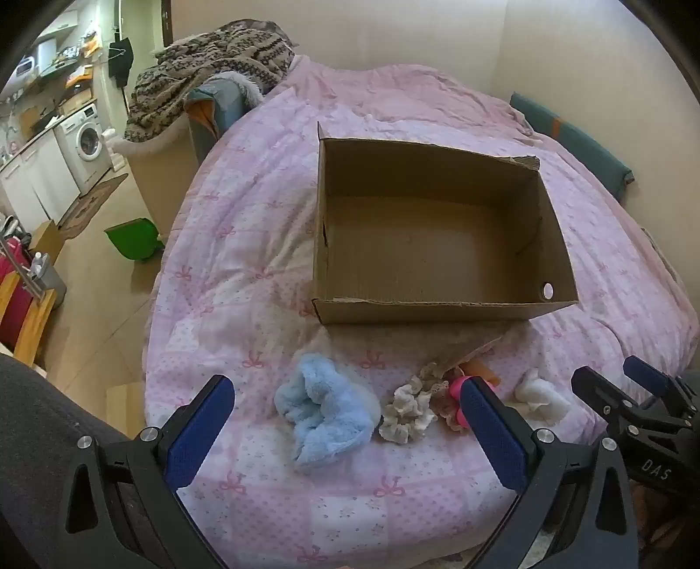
The picture puts the surface at (150,215) at a depth of 31.9 in.
The surface at (521,359) has a depth from the camera of 10.6 in.
The range from the camera to the surface at (469,286) is 12.7 in.
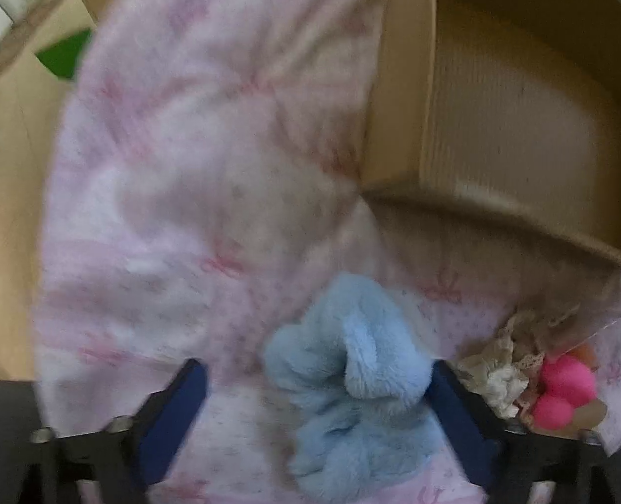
The picture puts the surface at (226,472) at a depth of 4.8 in.
The surface at (134,377) has a depth from the camera of 5.5 in.
The range from the camera to the surface at (187,189) is 6.1 in.
